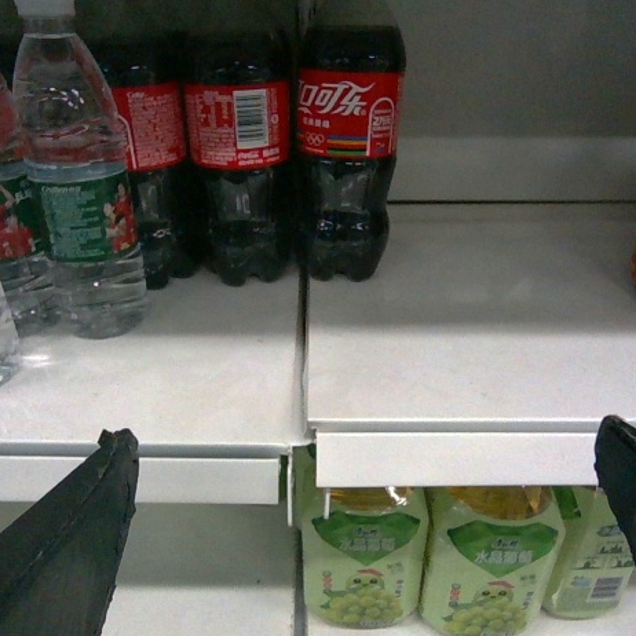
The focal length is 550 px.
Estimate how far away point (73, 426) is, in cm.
32.1
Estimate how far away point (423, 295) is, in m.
0.44
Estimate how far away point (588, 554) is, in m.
0.42
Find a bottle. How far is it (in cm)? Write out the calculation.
Position in the image: (351, 51)
Edge pixels: (297, 126), (396, 128)
Size in pixels = sqrt((396 - 297)**2 + (128 - 126)**2) = 99 px
Actual size ~ 7.3 cm
Depth = focal length * actual size / size in pixels = 550 * 7.3 / 99 = 40.6 cm
